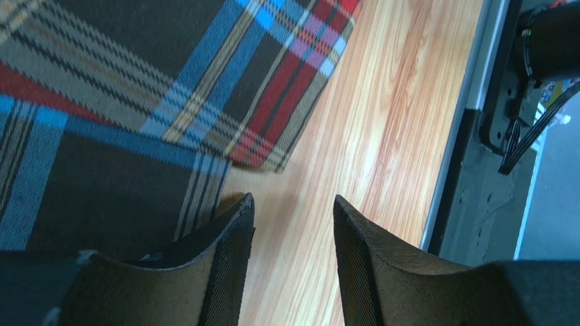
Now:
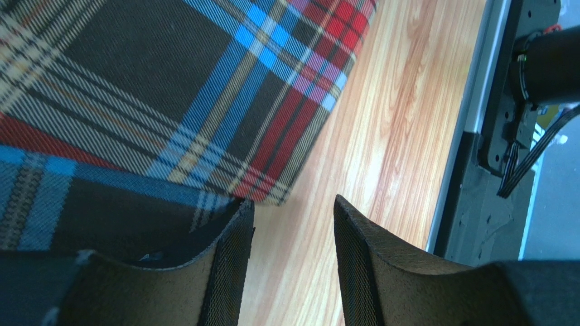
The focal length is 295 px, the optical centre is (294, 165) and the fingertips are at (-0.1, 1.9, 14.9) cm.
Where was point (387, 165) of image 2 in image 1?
[387, 139]
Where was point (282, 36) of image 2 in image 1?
out of view
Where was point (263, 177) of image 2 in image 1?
[261, 141]
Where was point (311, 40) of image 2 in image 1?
[309, 1]
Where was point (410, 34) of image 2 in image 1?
[412, 4]
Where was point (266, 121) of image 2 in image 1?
[263, 83]
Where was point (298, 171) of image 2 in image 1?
[297, 137]
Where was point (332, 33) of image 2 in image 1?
out of view
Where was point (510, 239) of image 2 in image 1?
[510, 218]
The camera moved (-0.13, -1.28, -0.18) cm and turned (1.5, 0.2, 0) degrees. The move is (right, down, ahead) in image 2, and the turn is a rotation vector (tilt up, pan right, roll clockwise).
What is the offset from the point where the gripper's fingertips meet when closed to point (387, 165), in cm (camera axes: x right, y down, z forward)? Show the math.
Same point in image 1: (387, 139)
Lens distortion: small
With the camera's turn undone = (387, 139) rotated by (-1.5, -0.2, 0) degrees = (386, 147)
Parallax in y = 147 - 165 = -18 px
Pixels from centre = 147 - 165 = -18 px
Depth = (focal length * move down - pixels from centre * move ahead) / parallax = (295 * (-1.28) - (-18) * (-0.18)) / (-18) = (-377.6 - 3.24) / (-18) = -380.84 / (-18) = 21.2 cm
Right of the camera = (x - centre x) * depth / focal length = (387 - 294) * 21.2 / 295 = 6.7 cm
Down from the camera = (y - centre y) * depth / focal length = (165 - 165) * 21.2 / 295 = 0.0 cm
From the fingertips = (right, down, depth) - fingertips = (6.7, 0.0, 21.2) - (-0.1, 1.9, 14.9) = (6.8, -1.9, 6.3) cm
Between the fingers? no
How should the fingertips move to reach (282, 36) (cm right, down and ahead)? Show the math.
Same point in image 1: out of view, so can't triangulate
Depth ~ 13.4 cm
Right of the camera = (x - centre x) * depth / focal length = (282 - 294) * 13.4 / 295 = -0.5 cm
Down from the camera = (y - centre y) * depth / focal length = (36 - 165) * 13.4 / 295 = -5.9 cm
From the fingertips = (right, down, depth) - fingertips = (-0.5, -5.9, 13.4) - (-0.1, 1.9, 14.9) = (-0.4, -7.8, -1.5) cm
Between the fingers? no
